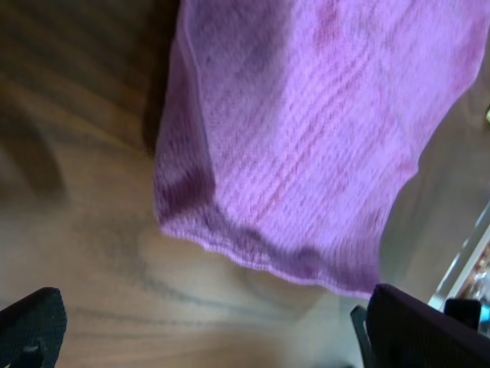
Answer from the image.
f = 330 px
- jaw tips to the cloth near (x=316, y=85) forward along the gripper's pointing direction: 0.120 metres.
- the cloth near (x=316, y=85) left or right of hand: Right.
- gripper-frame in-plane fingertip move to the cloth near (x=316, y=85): Right 0.060 metres, up 0.041 metres.
